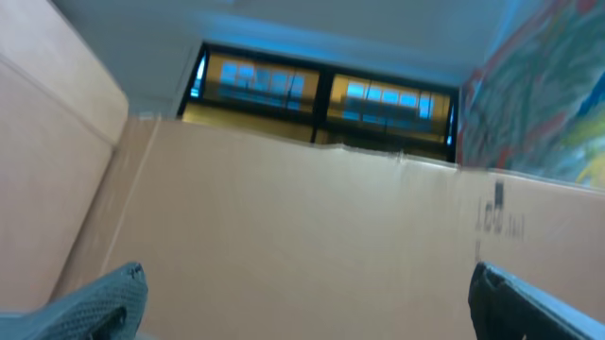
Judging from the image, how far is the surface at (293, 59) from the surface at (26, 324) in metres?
About 3.15 meters, straight-line.
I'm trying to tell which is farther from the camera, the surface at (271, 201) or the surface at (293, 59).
It would be the surface at (293, 59).
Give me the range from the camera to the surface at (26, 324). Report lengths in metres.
Depth: 0.06 meters.
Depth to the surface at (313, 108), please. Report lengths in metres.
2.90 meters.
